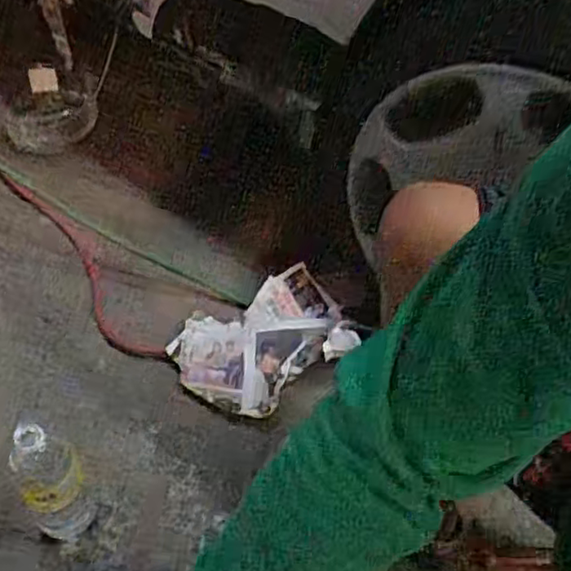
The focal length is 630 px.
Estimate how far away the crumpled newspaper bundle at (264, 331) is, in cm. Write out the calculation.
Endpoints: (194, 394), (325, 291)
True span: about 28.9 cm
Span in the image = sqrt((325 - 194)^2 + (394 - 291)^2) = 167 px
Distance from the camera = focal length * true span / span in the image = 630 * 28.9 / 167 = 109.0 cm
